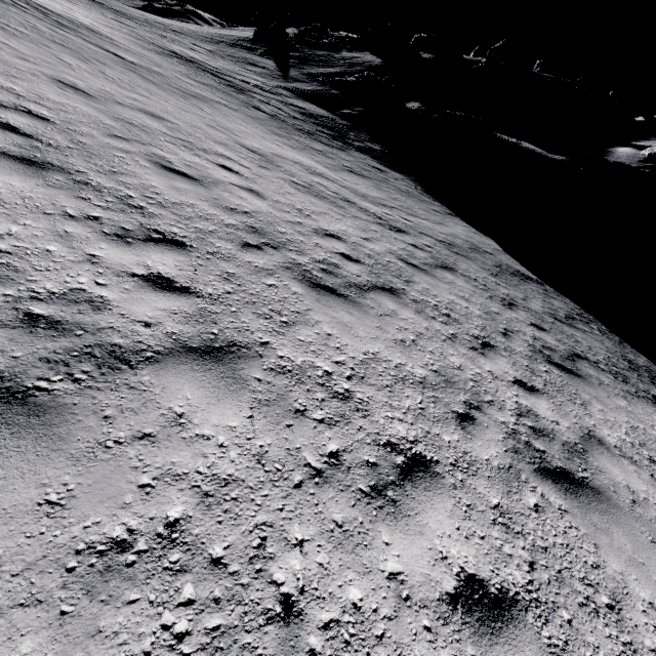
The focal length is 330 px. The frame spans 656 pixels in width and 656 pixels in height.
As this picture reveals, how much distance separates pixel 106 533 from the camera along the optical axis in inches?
70.7

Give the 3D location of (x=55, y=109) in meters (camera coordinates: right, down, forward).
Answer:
(-5.31, -4.27, 6.40)

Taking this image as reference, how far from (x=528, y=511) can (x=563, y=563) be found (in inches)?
17.8

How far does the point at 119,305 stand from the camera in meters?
3.16

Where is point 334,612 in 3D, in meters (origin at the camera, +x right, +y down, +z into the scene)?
(0.04, 1.70, 1.96)

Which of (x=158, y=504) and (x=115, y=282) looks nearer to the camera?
(x=158, y=504)

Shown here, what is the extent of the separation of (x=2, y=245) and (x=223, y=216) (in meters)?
3.28

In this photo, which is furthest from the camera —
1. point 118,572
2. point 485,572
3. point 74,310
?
point 74,310

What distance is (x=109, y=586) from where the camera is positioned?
1.64 m

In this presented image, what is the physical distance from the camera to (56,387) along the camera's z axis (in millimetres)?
2297

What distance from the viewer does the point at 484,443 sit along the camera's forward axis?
3941mm

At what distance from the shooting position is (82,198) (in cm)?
437

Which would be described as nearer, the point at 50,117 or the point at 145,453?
the point at 145,453

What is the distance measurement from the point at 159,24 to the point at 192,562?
45159mm

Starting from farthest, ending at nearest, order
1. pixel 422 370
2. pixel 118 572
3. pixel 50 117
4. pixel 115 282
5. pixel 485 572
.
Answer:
pixel 50 117 > pixel 422 370 > pixel 115 282 > pixel 485 572 > pixel 118 572

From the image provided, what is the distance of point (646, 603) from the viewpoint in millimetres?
3066

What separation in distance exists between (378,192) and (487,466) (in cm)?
1302

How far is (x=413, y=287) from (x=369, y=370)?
12.4 feet

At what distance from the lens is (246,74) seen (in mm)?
24828

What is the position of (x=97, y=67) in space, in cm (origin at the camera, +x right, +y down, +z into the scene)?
(-739, -838, 1053)

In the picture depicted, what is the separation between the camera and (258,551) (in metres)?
2.04

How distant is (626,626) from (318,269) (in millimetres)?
5466

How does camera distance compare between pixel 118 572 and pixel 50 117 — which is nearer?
pixel 118 572
